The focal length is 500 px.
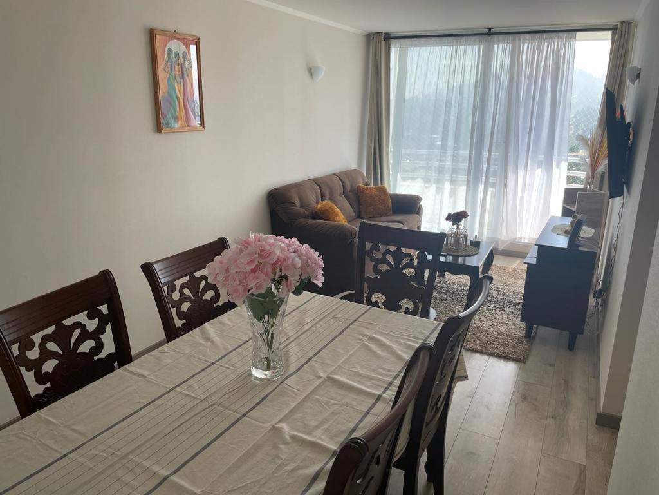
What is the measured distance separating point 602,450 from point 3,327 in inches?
102

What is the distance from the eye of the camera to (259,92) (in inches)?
165

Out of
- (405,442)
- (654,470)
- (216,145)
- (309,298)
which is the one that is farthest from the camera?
(216,145)

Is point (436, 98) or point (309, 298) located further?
point (436, 98)

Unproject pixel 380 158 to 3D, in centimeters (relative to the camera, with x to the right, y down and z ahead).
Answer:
(63, -111, 623)

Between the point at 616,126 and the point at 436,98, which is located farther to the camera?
the point at 436,98

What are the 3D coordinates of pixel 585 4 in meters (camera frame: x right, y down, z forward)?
(2.04, -1.92, 3.98)

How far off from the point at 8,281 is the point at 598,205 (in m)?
3.81

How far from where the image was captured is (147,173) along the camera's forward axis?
10.4ft

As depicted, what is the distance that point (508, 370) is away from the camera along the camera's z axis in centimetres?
319

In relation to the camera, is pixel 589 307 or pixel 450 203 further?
pixel 450 203

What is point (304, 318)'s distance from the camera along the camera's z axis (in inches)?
79.8

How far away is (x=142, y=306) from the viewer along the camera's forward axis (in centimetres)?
324

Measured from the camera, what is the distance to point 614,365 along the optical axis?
2535mm

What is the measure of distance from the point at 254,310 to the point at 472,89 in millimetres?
4969

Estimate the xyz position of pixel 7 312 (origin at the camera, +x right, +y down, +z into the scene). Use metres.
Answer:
(-0.91, 0.19, 1.42)

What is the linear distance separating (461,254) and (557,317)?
923 mm

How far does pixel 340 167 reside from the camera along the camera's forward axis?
5828 millimetres

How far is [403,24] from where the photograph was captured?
5160 millimetres

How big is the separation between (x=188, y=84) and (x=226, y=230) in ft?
3.74

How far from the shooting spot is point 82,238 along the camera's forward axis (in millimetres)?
2783

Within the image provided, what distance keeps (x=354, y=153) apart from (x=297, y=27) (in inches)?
73.3

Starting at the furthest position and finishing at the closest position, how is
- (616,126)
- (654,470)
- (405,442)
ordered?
1. (616,126)
2. (405,442)
3. (654,470)
